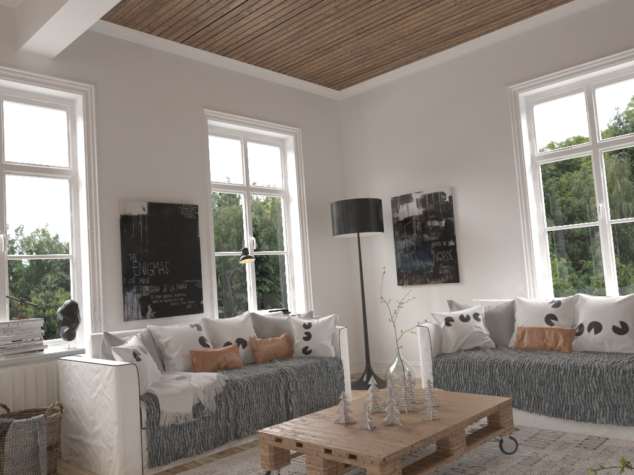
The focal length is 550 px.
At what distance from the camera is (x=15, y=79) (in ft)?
12.3

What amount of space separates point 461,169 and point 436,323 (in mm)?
1656

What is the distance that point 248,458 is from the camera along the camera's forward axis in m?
3.24

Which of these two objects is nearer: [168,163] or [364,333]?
[168,163]

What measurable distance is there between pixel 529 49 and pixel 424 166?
1.38 m

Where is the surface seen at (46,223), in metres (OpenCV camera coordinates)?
(-1.96, -0.10, 3.97)

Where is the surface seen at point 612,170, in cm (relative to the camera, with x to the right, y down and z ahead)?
(238, -54, 441)

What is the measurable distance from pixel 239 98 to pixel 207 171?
0.83 metres

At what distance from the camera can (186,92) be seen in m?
4.71

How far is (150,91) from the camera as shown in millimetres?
4460

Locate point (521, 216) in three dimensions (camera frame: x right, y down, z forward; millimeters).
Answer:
(1750, -178, 4709)

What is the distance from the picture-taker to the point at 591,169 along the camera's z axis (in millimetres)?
4521

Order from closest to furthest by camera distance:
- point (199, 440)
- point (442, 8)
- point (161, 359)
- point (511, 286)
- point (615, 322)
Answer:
point (199, 440) < point (615, 322) < point (161, 359) < point (442, 8) < point (511, 286)

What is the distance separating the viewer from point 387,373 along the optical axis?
4794 millimetres

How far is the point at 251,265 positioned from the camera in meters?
5.25

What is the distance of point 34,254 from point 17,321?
1.83 ft

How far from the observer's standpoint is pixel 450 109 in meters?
5.20

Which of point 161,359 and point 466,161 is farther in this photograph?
point 466,161

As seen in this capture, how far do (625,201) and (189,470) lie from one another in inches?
148

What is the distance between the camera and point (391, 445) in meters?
2.34

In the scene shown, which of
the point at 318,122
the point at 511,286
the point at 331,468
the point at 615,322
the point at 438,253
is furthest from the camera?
the point at 318,122

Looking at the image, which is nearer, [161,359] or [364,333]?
[161,359]

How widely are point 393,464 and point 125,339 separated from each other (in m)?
2.03
